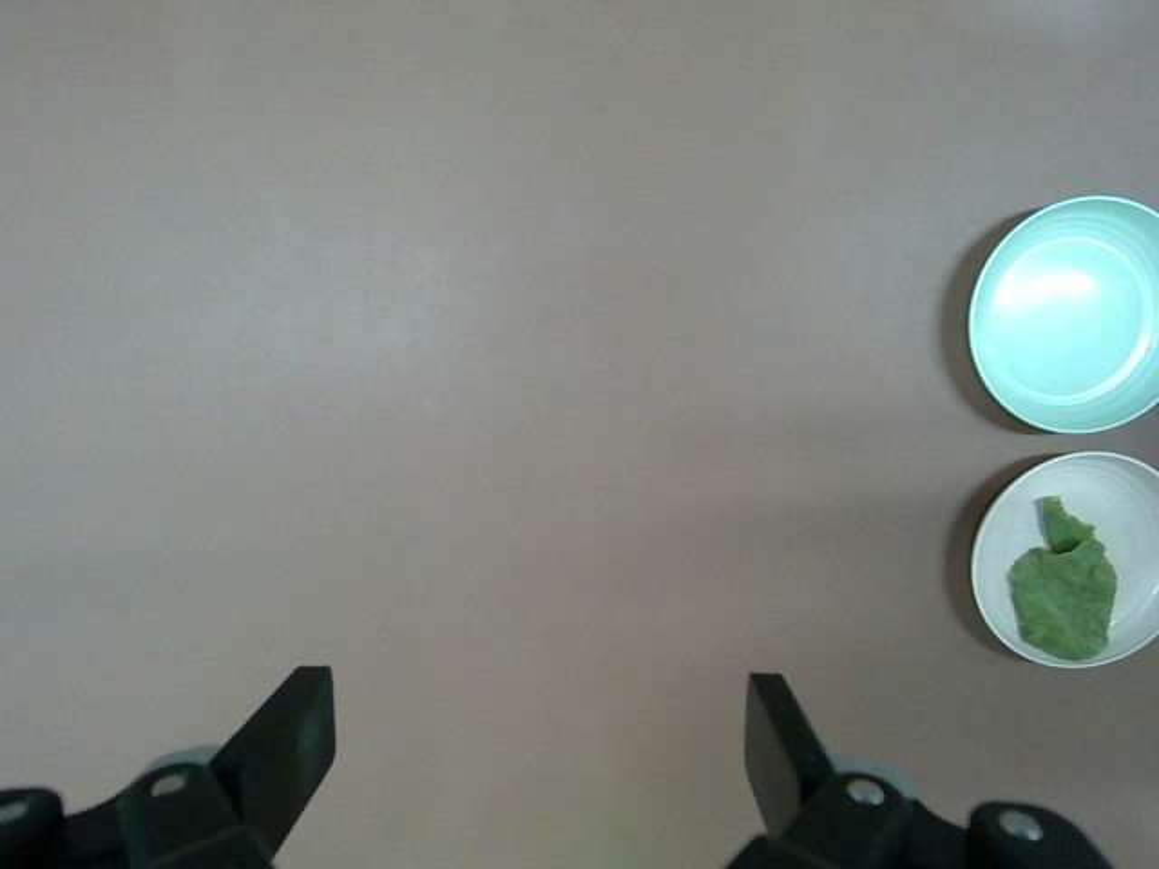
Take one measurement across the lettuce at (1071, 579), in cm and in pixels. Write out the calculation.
True size: about 11.4 cm
Opposite edges: (1039, 647), (1094, 533)
Size in pixels = sqrt((1094 - 1039)^2 + (647 - 533)^2) = 127 px
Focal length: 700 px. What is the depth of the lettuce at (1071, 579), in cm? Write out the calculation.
Depth = focal length * true size / size in pixels = 700 * 11.4 / 127 = 62.8 cm
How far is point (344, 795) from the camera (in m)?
0.670
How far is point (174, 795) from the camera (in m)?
0.101
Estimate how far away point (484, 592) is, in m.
0.646
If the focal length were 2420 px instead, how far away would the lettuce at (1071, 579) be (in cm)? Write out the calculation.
Depth = focal length * true size / size in pixels = 2420 * 11.4 / 127 = 217.2 cm
